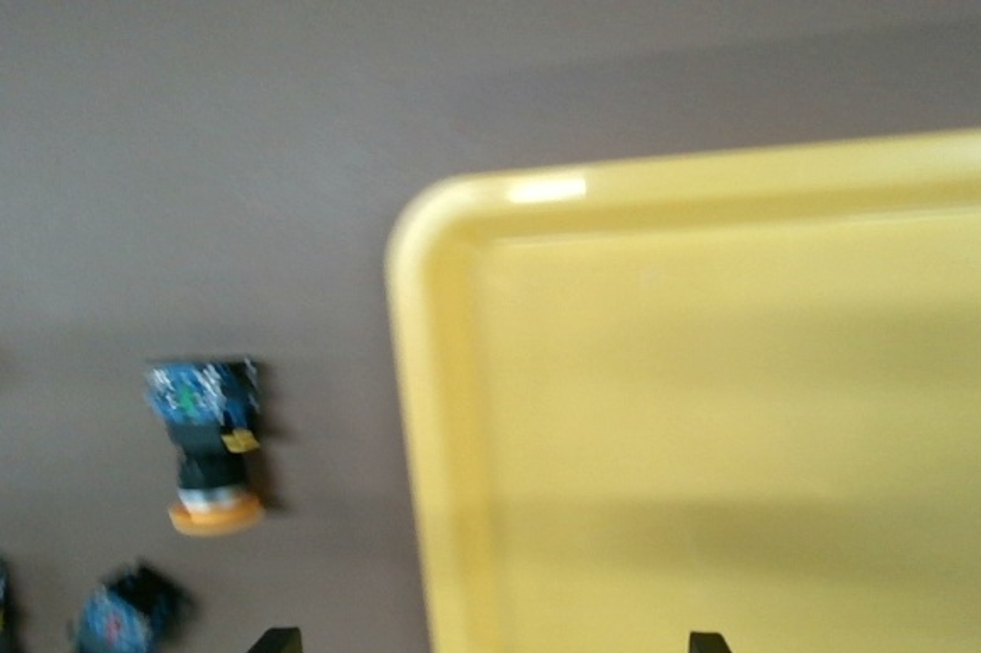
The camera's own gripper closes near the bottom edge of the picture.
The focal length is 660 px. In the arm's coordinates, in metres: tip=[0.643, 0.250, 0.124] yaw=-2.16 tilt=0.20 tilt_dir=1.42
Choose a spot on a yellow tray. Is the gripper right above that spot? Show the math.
Yellow tray: pixel (746, 396)
Where the gripper would land: (570, 486)
Gap right in the picture: about 0.073 m
Gap up in the picture: about 0.042 m
Picture right, in the arm's axes = (cos(yaw), sin(yaw)) = (cos(-2.16), sin(-2.16)) = (-0.556, -0.831)
Picture up, in the arm's axes = (-sin(yaw), cos(yaw)) = (0.831, -0.556)
Move = gap right * picture right + gap up * picture up = 0.073 * (-0.556, -0.831) + 0.042 * (0.831, -0.556) = (-0.006, -0.084) m
Goal = tip + move = (0.643, 0.250) + (-0.006, -0.084) = (0.637, 0.166) m
Distance to move = sqrt((-0.006)^2 + (-0.084)^2) = 0.084 m
Lined up (within 0.02 m)? 0.084 >= 0.02, so no
